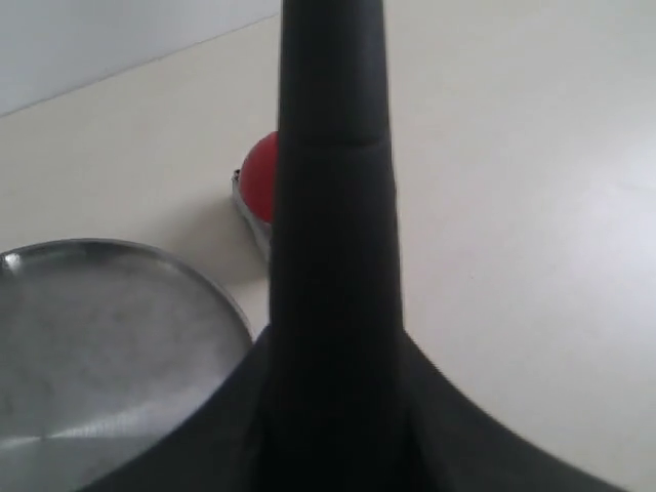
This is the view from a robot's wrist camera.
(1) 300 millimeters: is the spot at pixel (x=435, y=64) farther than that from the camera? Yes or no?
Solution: yes
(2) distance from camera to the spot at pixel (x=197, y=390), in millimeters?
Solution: Maybe 315 millimeters.
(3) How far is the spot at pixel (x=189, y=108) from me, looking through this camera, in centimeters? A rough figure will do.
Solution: I'd say 47 centimeters.
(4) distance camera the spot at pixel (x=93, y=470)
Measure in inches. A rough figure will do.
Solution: It's about 11 inches away.
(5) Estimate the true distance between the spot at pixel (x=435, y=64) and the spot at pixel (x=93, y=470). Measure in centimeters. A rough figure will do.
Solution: About 46 centimeters apart.
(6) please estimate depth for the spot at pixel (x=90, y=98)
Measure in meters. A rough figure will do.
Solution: That's 0.47 meters.
